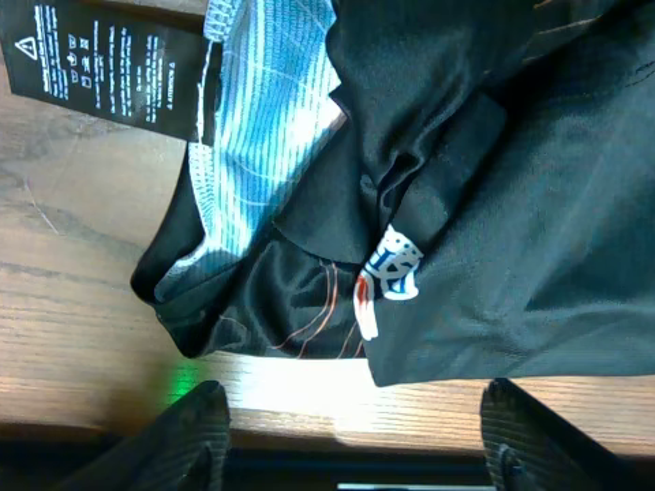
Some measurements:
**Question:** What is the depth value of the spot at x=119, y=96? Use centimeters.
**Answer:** 13.3 cm

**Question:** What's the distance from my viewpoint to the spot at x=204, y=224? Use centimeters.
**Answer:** 16.4 cm

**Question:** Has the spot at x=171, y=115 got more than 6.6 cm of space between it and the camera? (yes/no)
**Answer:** yes

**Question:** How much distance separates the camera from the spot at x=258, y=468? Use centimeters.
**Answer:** 25.9 cm

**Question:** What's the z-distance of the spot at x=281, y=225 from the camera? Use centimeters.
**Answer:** 15.4 cm

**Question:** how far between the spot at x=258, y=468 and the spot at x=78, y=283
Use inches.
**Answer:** 6.0 in

